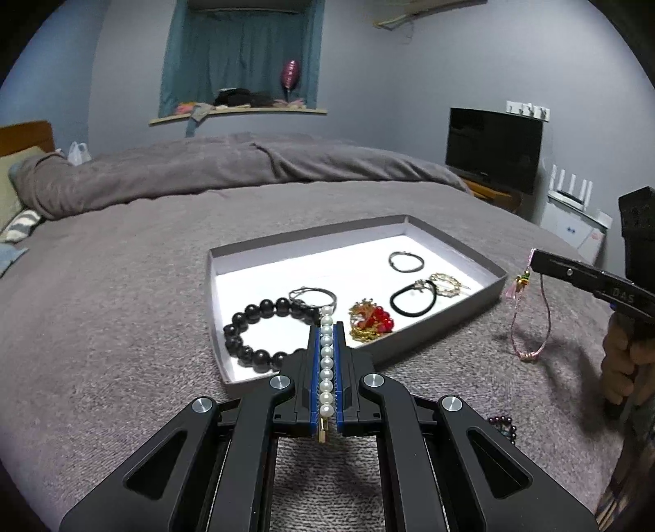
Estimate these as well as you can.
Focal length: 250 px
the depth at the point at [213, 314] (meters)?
0.190 m.
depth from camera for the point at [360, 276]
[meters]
0.288 m.
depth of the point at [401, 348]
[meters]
0.176 m.
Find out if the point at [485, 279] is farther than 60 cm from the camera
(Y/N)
N.
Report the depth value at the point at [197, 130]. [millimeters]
1719 mm.
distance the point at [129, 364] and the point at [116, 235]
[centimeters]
37.4 cm.
